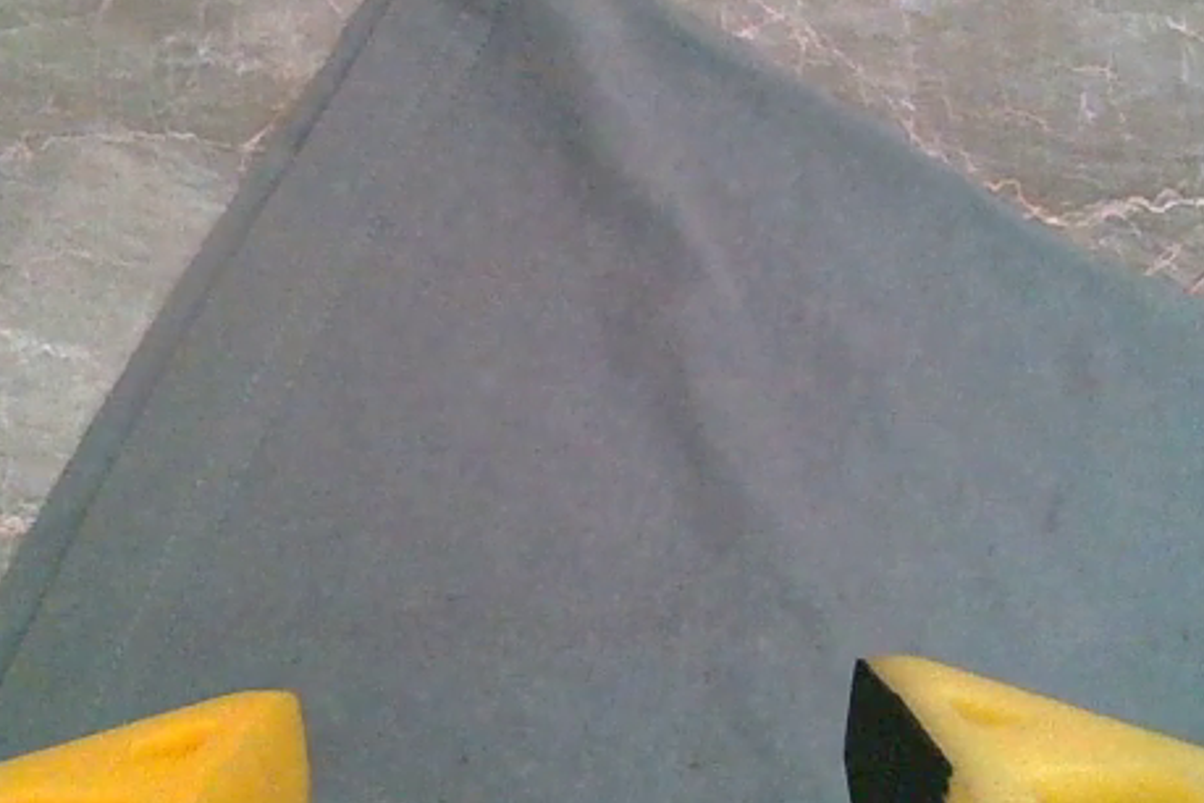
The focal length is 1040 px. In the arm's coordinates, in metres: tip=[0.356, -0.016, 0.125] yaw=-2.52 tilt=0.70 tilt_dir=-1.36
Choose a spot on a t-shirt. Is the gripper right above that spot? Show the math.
T-shirt: at (654, 492)
Where the gripper would land: (393, 616)
Error right in the image: about 0.055 m
Error up in the image: about 0.023 m
Image right, in the arm's axes = (cos(yaw), sin(yaw)) = (cos(-2.52), sin(-2.52)) = (-0.813, -0.582)
Image up, in the arm's axes = (-sin(yaw), cos(yaw)) = (0.582, -0.813)
Move = error right * image right + error up * image up = 0.055 * (-0.813, -0.582) + 0.023 * (0.582, -0.813) = (-0.031, -0.051) m
New position = tip + move = (0.356, -0.016) + (-0.031, -0.051) = (0.325, -0.067) m
Distance to move = sqrt((-0.031)^2 + (-0.051)^2) = 0.060 m
Lined up (within 0.02 m)? 0.060 >= 0.02, so no
